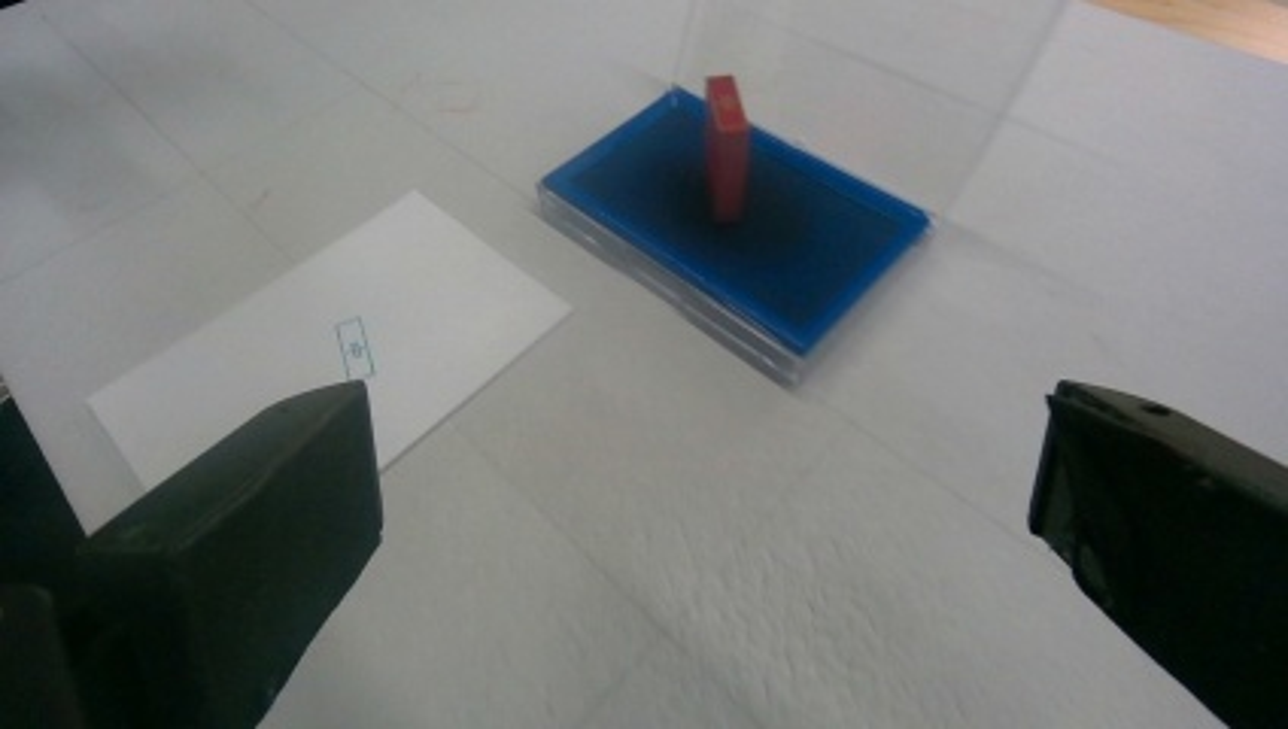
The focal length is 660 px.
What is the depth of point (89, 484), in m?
0.225
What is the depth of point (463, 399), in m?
0.234
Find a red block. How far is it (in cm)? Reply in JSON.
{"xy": [724, 147], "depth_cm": 22.6}
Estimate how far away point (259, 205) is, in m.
0.300
